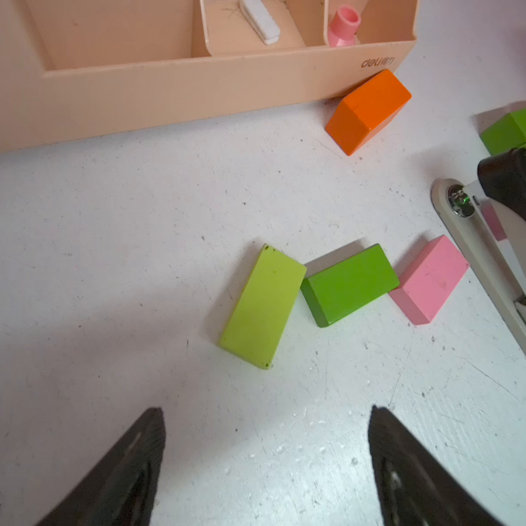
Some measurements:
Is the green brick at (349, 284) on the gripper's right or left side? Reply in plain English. right
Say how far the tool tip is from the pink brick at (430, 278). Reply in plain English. It's 15.4 cm.
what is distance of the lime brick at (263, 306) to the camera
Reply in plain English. It's about 16.0 cm away.
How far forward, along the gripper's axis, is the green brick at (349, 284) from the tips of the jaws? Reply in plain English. The green brick at (349, 284): 9.0 cm.
